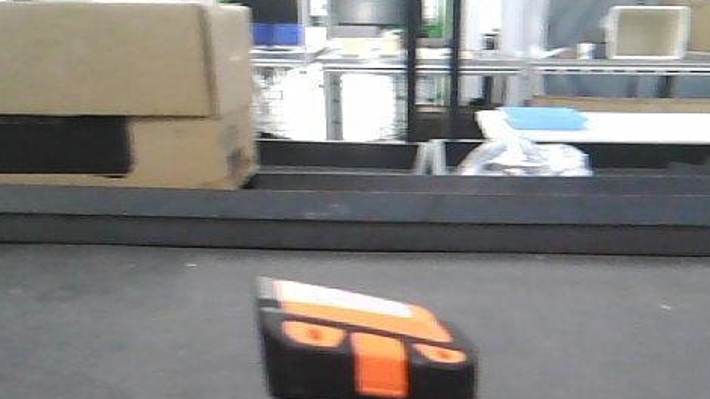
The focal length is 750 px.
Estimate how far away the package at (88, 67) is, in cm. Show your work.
Physical size ≈ 21.9 cm
Endpoints: (87, 182), (89, 3)
Size in pixels = √((89 - 87)² + (182 - 3)²) = 179 px
Depth = focal length · physical size / size in pixels = 750 · 21.9 / 179 = 91.8 cm
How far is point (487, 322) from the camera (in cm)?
75.4
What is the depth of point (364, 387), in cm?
30.7
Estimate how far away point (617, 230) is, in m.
0.95
